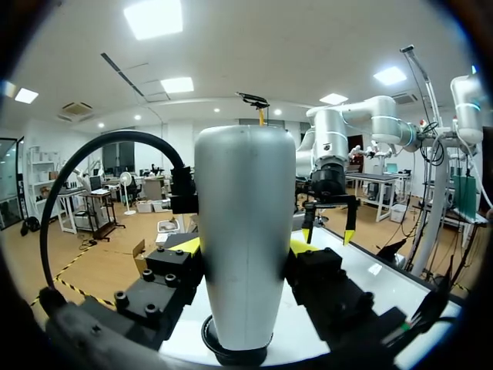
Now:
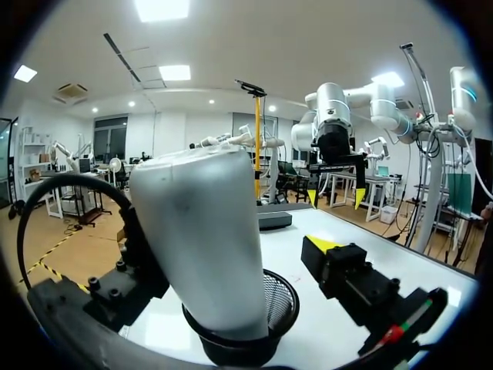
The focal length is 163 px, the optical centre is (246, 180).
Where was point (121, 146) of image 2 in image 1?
[130, 159]
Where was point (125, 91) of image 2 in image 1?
[129, 105]
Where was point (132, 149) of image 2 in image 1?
[141, 162]
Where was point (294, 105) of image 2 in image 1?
[300, 107]
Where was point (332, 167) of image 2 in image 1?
[326, 206]
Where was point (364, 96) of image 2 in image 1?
[365, 112]
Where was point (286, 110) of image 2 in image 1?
[292, 113]
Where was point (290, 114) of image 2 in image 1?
[297, 116]
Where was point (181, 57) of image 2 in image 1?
[181, 70]
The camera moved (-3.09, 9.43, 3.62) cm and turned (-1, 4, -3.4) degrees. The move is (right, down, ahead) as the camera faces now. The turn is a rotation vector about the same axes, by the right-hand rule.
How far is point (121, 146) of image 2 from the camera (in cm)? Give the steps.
Match in image 1: (130, 159)
Lens distortion: too large to triangulate
Depth by eye: about 402.5 cm
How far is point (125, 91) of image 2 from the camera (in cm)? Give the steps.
Match in image 1: (129, 105)
Lens distortion: too large to triangulate
Depth by eye: about 262.2 cm
